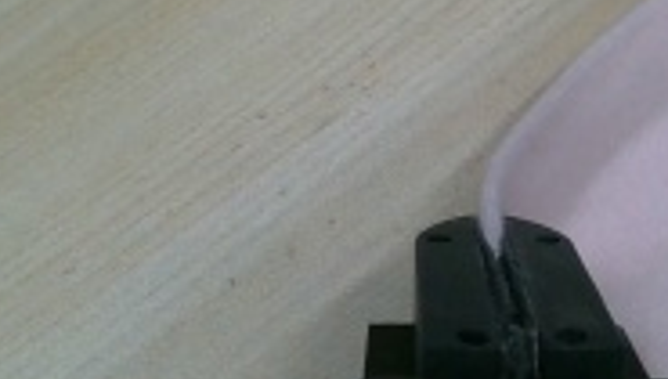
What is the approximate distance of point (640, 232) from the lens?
98mm

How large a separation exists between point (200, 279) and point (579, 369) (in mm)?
67

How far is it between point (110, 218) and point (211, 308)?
23 mm

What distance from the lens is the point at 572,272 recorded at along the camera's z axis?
0.085 m

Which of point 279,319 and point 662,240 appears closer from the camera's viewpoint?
point 662,240

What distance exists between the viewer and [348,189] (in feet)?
0.413

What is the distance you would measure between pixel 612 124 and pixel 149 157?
0.073m

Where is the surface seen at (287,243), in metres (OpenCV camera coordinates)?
(-0.007, 0.009, 0.123)

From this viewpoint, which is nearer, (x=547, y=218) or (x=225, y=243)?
(x=547, y=218)

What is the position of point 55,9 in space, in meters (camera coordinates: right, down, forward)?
(-0.049, -0.032, 0.148)

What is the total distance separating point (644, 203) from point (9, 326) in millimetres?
95

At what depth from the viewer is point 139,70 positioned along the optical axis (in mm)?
141

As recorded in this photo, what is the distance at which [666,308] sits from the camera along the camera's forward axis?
0.094m

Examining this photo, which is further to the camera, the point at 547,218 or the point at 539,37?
the point at 539,37

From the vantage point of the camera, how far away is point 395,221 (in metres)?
0.123

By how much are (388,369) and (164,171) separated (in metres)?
0.063

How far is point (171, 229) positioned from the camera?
0.417 ft

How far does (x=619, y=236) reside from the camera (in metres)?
0.098

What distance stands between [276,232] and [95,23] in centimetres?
5.3

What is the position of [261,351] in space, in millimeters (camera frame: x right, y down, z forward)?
(-10, 24, 117)

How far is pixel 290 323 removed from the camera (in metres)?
0.118
